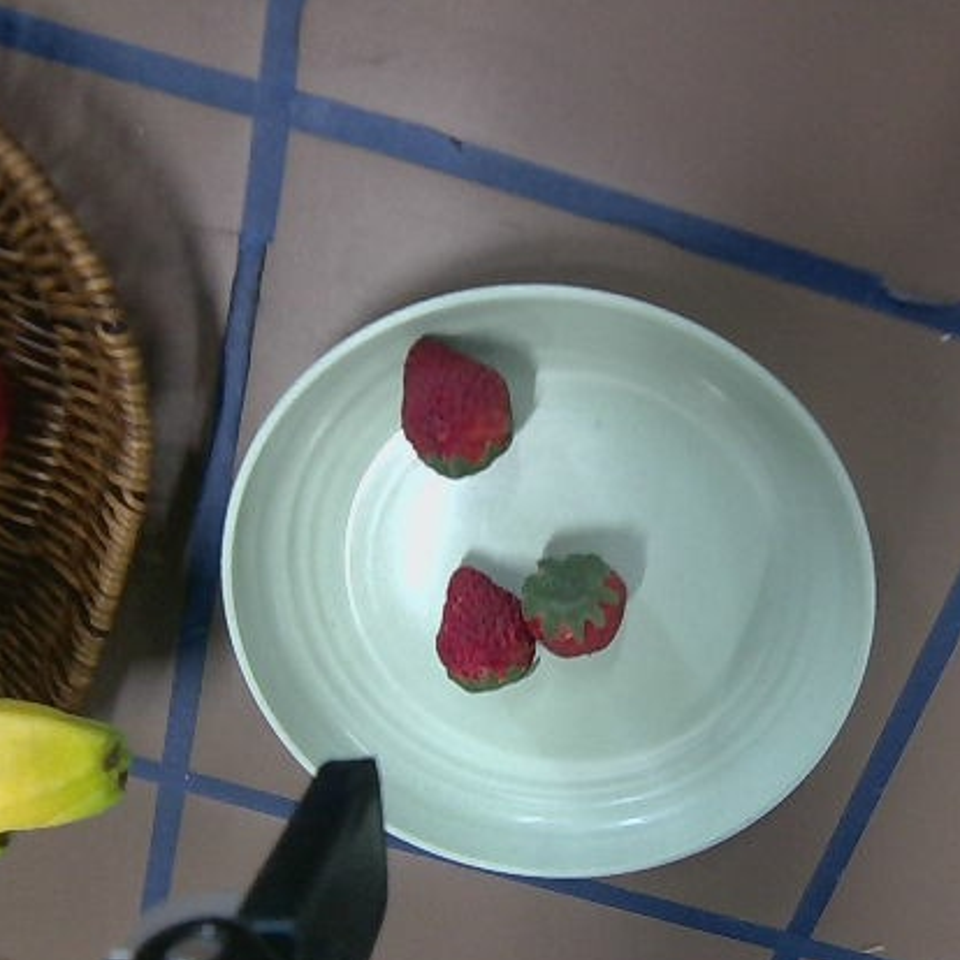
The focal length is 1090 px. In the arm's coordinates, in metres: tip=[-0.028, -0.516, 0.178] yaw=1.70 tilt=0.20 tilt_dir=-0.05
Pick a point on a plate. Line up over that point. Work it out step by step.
Plate: at (659, 455)
Going straight down, the gripper lands at: (699, 416)
Offset right in the image: about -0.012 m
Offset up in the image: about -0.014 m
Image right, in the arm's axes = (cos(yaw), sin(yaw)) = (cos(1.70), sin(1.70)) = (-0.129, 0.992)
Image up, in the arm's axes = (-sin(yaw), cos(yaw)) = (-0.992, -0.129)
Move = offset right * image right + offset up * image up = -0.012 * (-0.129, 0.992) + (-0.014) * (-0.992, -0.129) = (0.015, -0.010) m
Target = tip + move = (-0.028, -0.516) + (0.015, -0.010) = (-0.013, -0.526) m
Length of the move = sqrt(0.015^2 + (-0.010)^2) = 0.018 m
Lined up already (within 0.02 m)? 0.018 < 0.02, so yes
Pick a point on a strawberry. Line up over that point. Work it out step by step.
Strawberry: at (457, 402)
Going straight down, the gripper lands at: (699, 416)
Offset right in the image: about -0.066 m
Offset up in the image: about 0.011 m
Image right, in the arm's axes = (cos(yaw), sin(yaw)) = (cos(1.70), sin(1.70)) = (-0.129, 0.992)
Image up, in the arm's axes = (-sin(yaw), cos(yaw)) = (-0.992, -0.129)
Move = offset right * image right + offset up * image up = -0.066 * (-0.129, 0.992) + 0.011 * (-0.992, -0.129) = (-0.002, -0.067) m
Target = tip + move = (-0.028, -0.516) + (-0.002, -0.067) = (-0.030, -0.583) m
Length of the move = sqrt((-0.002)^2 + (-0.067)^2) = 0.067 m
Lined up already (within 0.02 m)? 0.067 >= 0.02, so no
